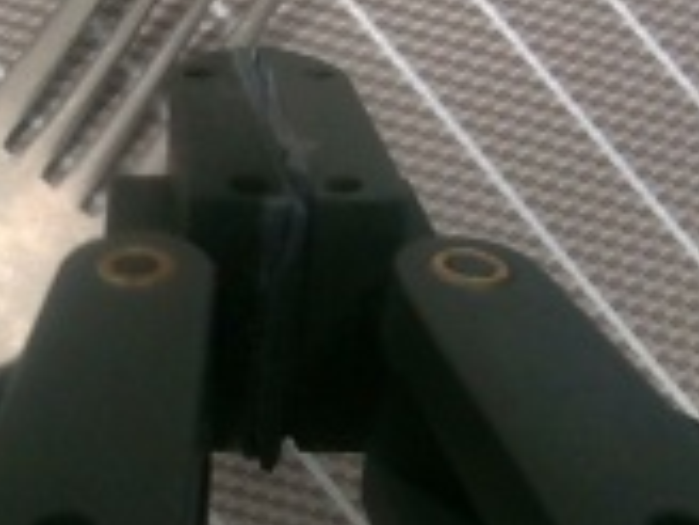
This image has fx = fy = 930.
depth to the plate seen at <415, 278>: Not found
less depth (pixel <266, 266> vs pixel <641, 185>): Pixel <266, 266>
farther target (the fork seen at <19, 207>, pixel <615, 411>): The fork seen at <19, 207>
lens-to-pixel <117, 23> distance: 11 cm
